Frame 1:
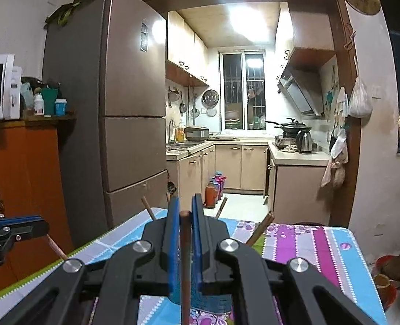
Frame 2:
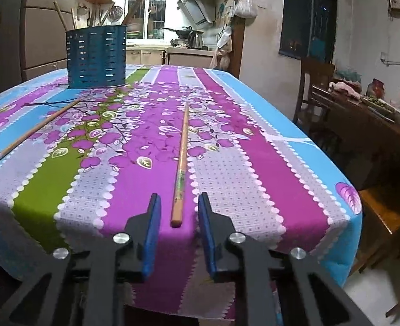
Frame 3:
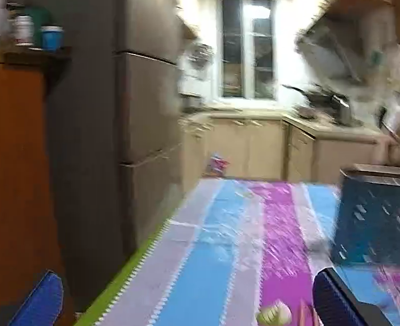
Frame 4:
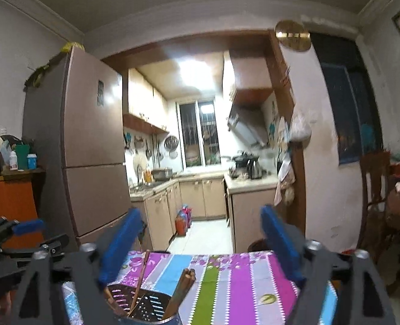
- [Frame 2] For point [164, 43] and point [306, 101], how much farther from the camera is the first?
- About 1.33 m.
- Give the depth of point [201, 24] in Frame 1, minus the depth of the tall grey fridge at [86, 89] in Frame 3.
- 1.54 m.
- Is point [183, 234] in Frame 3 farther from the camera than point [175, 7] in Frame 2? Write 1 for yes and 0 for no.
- 0
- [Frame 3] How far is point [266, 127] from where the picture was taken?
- About 3.23 m.
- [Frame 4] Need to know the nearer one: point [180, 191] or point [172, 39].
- Point [172, 39].
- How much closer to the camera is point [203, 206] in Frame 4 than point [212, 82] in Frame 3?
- 0.60 m.
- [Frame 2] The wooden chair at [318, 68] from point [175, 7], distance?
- About 2.74 m.
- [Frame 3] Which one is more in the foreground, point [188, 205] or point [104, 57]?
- Point [188, 205].
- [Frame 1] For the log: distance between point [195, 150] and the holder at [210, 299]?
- About 2.06 m.
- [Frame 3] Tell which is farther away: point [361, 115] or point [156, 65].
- Point [361, 115].
